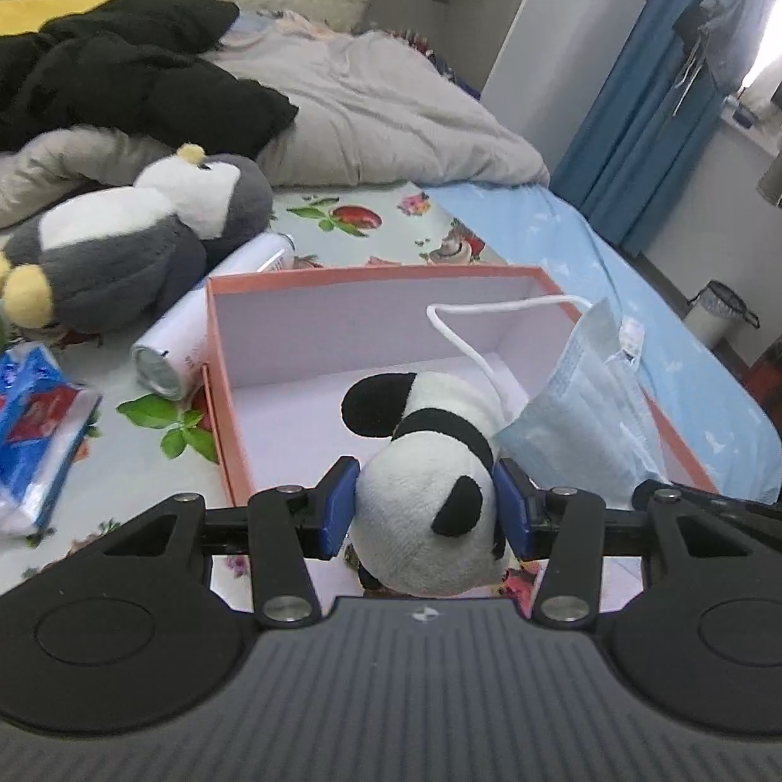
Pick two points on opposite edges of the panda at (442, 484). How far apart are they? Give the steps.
True size ≈ 4.0 cm
Edge pixels: (357, 484), (493, 484)
Apparent size = 493 - 357 = 136 px
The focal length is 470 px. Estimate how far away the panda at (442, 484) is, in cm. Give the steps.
Depth = focal length · true size / apparent size = 470 · 4.0 / 136 = 13.8 cm
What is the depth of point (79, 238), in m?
0.29
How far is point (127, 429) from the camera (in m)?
0.32
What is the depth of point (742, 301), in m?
1.84
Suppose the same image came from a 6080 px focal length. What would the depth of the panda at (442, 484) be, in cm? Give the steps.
Depth = focal length · true size / apparent size = 6080 · 4.0 / 136 = 178.8 cm
